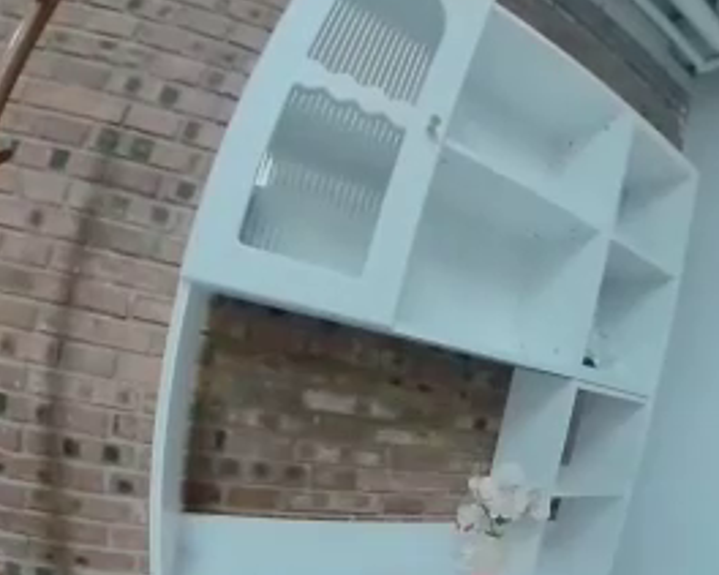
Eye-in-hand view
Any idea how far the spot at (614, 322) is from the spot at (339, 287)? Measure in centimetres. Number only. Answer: 78.6
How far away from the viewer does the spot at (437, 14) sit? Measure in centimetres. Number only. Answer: 69.2
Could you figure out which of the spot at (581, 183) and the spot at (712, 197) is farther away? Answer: spot at (712, 197)
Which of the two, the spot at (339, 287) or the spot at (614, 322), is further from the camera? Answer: spot at (614, 322)
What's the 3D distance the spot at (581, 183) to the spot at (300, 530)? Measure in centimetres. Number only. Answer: 101.0
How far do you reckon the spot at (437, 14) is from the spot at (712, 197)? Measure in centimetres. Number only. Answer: 113.3
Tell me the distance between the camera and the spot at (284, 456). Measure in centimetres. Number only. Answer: 90.6
